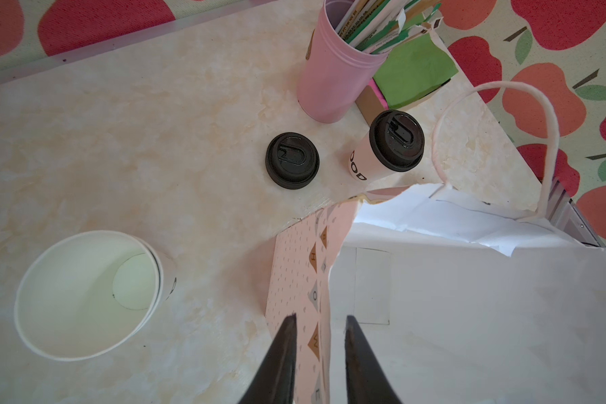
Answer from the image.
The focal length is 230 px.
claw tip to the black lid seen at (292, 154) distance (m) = 0.30
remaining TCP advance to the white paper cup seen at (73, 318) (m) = 0.07
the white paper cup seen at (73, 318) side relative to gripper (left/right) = left
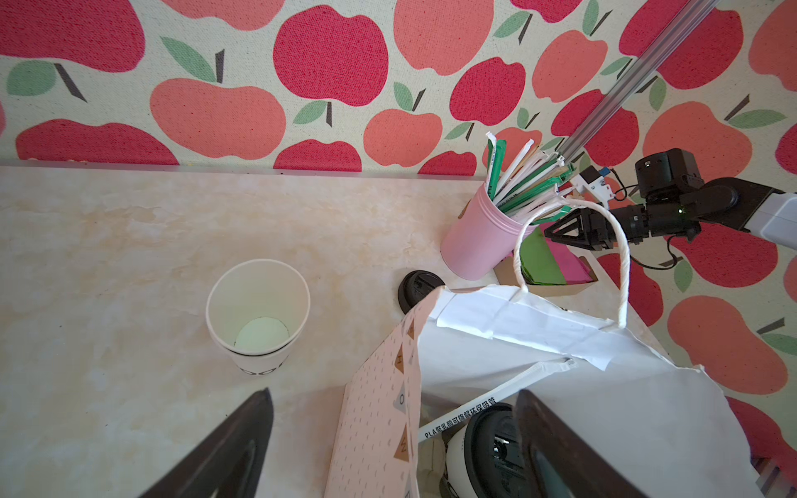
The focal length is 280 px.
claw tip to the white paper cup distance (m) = 0.28
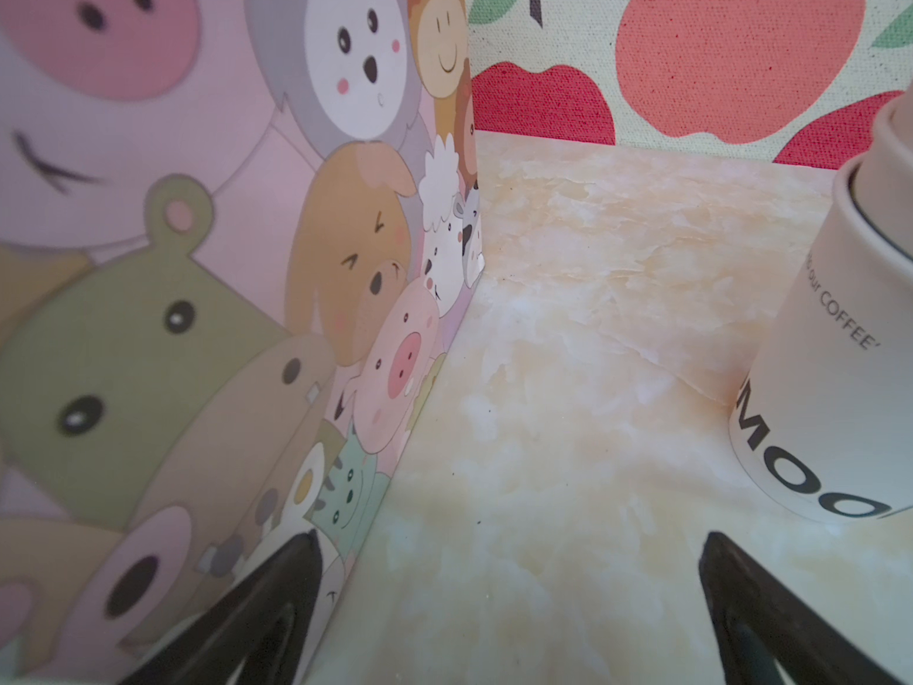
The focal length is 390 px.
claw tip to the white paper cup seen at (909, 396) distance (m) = 0.11
